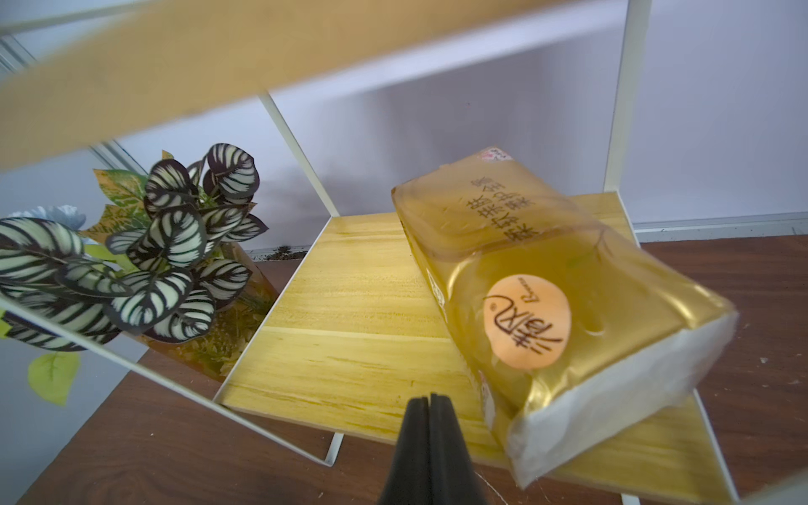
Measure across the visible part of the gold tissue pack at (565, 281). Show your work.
Real size: about 15.6 cm
Edges: (496, 148), (638, 420)
Size in pixels = sqrt((638 - 496)^2 + (420 - 148)^2) = 307 px
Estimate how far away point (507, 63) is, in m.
0.327
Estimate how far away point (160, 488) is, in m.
0.353
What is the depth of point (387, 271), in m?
0.244
